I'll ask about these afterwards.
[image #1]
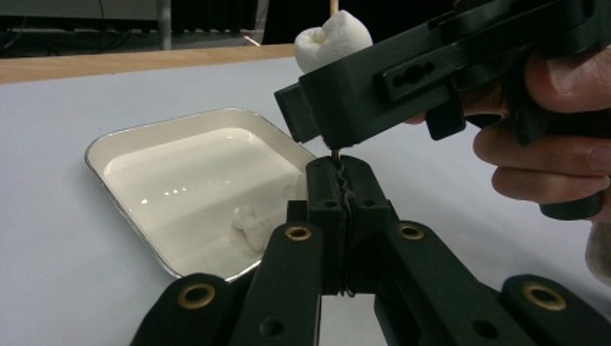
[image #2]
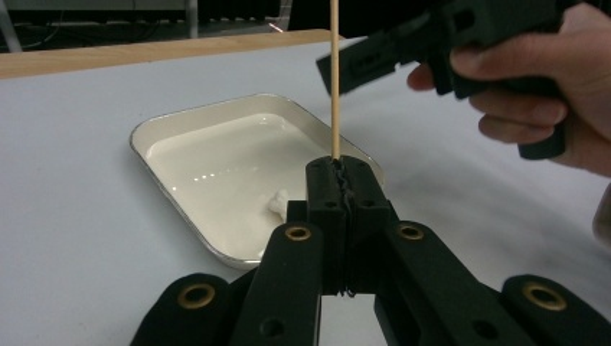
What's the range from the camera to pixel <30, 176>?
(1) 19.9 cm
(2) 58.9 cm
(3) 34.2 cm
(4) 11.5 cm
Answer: 1
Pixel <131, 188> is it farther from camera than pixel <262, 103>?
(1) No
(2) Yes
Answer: 1
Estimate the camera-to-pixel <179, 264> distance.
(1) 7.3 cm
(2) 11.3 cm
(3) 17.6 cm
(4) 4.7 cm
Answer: 3
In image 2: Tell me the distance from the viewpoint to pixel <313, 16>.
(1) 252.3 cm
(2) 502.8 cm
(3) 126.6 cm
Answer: 3
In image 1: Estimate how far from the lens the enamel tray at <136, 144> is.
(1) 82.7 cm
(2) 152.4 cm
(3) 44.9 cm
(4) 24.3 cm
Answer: 4
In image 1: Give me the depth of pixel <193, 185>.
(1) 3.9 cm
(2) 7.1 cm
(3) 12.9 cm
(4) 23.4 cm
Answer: 4
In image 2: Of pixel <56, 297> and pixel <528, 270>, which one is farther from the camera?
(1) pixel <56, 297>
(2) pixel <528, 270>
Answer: 2
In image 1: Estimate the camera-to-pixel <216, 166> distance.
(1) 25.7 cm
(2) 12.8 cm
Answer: 1
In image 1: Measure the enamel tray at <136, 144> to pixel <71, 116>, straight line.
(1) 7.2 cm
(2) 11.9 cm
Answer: 1
